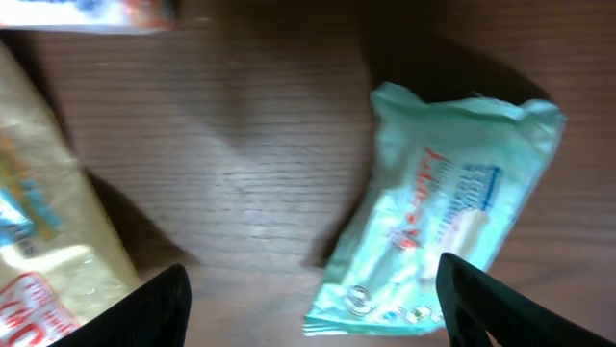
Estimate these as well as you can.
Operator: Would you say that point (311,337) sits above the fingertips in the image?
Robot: Nope.
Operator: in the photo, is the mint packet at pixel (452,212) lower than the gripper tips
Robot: Nope.
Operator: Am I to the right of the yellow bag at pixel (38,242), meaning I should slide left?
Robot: Yep.
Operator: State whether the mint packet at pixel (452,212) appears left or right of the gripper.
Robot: It's right for the mint packet at pixel (452,212).
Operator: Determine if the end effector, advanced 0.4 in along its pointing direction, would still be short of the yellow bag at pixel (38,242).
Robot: Yep.
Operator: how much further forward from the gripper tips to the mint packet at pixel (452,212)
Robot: About 0.028 m along the axis.
